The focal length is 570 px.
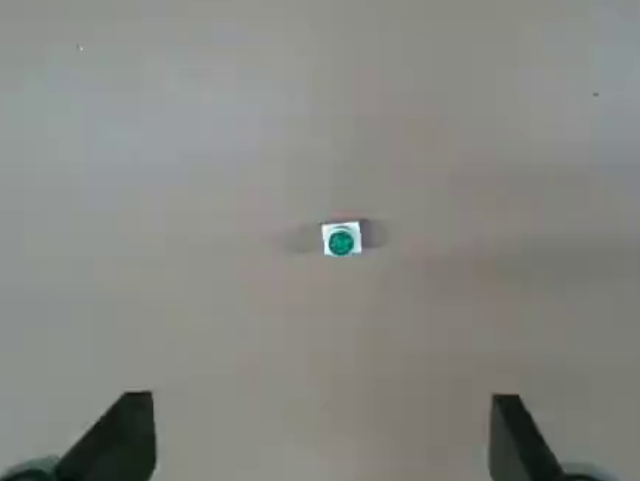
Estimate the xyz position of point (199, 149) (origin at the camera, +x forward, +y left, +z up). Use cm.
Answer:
(60.7, 12.5, 9.6)

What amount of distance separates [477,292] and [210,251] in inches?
11.47

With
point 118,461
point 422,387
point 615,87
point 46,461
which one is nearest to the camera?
point 118,461

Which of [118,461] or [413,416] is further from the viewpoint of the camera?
[413,416]

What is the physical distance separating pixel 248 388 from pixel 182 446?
0.104 metres

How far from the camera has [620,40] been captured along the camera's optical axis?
558 mm

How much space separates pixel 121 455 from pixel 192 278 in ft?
1.684

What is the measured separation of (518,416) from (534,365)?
1.788ft

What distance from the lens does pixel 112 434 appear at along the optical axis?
125 millimetres

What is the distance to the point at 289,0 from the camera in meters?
0.575

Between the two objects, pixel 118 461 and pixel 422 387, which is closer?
pixel 118 461

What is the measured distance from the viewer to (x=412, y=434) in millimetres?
645

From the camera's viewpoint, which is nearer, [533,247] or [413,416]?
[533,247]

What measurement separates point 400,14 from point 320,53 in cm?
9.1

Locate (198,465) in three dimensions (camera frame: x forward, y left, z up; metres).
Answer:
(0.668, 0.137, -0.255)

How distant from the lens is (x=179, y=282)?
2.077ft

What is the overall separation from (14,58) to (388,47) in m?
0.389

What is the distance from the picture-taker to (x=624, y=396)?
62.1 cm

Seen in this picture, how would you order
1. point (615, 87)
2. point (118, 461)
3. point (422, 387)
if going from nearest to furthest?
point (118, 461) → point (615, 87) → point (422, 387)

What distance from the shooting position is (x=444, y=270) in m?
0.611

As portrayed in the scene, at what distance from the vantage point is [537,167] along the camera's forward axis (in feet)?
1.923

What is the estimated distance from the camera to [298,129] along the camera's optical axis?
597 millimetres

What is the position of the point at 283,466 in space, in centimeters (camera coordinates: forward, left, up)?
(66.2, 4.0, -25.7)
